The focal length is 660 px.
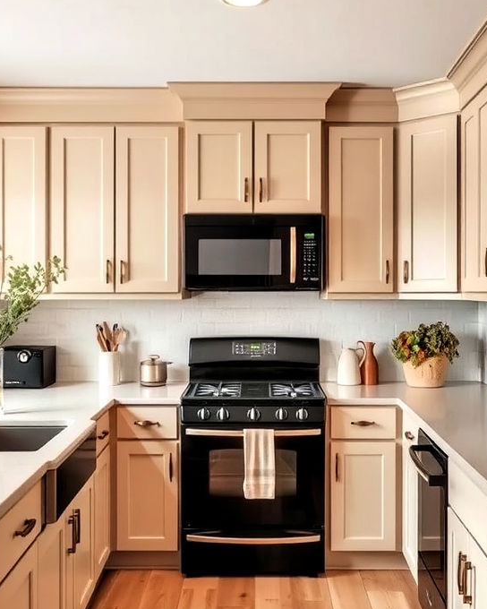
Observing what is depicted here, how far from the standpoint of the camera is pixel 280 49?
2.84 m

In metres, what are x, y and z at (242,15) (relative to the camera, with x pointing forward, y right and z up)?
(2.50, 0.00, 1.07)

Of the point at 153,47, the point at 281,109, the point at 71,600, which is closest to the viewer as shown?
the point at 71,600

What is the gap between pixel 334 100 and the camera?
3412mm

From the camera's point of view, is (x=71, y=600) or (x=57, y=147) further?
(x=57, y=147)

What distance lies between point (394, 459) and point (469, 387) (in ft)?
2.04

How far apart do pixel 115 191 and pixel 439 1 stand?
70.1 inches

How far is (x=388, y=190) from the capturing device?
340 centimetres

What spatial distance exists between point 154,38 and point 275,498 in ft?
6.98

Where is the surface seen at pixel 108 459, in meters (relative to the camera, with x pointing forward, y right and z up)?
(3.16, -0.65, -0.74)

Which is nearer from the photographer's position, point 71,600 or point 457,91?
point 71,600

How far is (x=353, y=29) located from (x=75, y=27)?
1080mm

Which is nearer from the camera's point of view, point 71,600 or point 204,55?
point 71,600

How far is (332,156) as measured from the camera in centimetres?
342

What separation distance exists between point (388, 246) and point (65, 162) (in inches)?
67.3

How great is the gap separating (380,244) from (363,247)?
9 centimetres

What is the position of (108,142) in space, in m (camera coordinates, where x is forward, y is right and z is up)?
(3.43, -0.69, 0.82)

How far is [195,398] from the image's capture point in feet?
10.4

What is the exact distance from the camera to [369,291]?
341 cm

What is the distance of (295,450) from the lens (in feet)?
10.4

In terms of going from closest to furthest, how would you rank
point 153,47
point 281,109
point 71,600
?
point 71,600 → point 153,47 → point 281,109

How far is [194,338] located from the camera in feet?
12.2

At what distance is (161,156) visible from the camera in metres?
3.43
